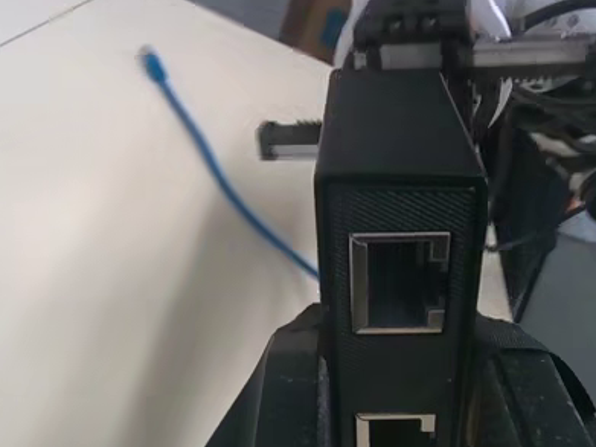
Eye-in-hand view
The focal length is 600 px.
Need depth of pixel (538,12) from the camera. I need it in cm. Digits only.
Answer: 27.7
Tell me how much more distant pixel (41,14) is than pixel (366,217). I need it in cm. Digits only.
Answer: 42.7
Roughly how far is pixel (313,406) from pixel (227,440) in the actual scene in cm? Digits only.
Answer: 1.1
Give me the depth of pixel (227,440). I need it in cm. Digits only.
Answer: 6.7
